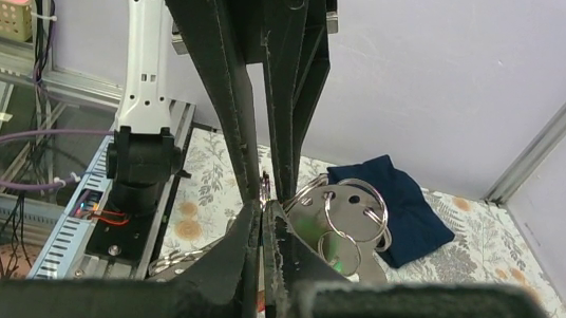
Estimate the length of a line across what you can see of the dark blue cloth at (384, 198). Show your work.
Real size: about 20.3 cm
Edges: (361, 163), (424, 255)
Apparent size = sqrt((424 - 361)^2 + (255 - 163)^2) = 112 px
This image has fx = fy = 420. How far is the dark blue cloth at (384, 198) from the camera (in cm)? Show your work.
Distance = focal length * real size / apparent size = 420 * 20.3 / 112 = 76.1 cm
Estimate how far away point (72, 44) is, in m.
0.775
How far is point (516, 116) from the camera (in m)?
0.846
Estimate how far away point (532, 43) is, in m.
0.751
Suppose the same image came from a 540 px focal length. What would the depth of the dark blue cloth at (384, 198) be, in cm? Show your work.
Distance = focal length * real size / apparent size = 540 * 20.3 / 112 = 97.9 cm
